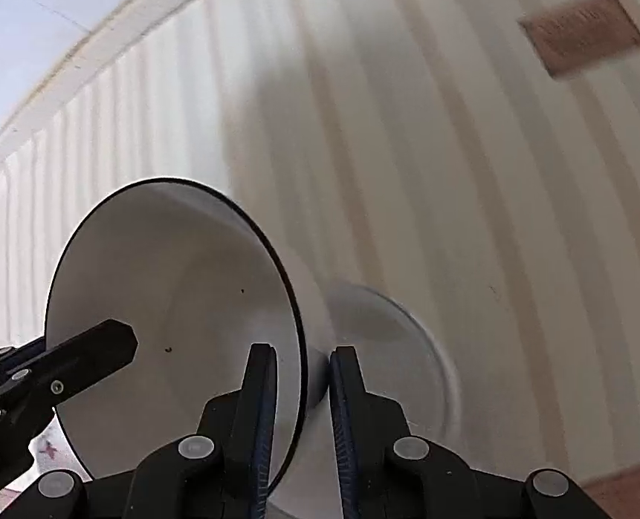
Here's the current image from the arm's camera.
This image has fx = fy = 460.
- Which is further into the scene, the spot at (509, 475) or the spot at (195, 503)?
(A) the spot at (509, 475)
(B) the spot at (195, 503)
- (A) the spot at (509, 475)
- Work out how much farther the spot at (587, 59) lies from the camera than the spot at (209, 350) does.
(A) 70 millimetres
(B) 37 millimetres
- (B) 37 millimetres
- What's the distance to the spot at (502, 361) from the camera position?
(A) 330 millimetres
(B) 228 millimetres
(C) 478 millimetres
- (B) 228 millimetres
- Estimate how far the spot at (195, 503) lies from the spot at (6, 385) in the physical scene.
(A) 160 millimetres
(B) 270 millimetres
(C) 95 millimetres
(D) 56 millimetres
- (C) 95 millimetres
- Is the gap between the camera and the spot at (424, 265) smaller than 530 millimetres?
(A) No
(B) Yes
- (B) Yes
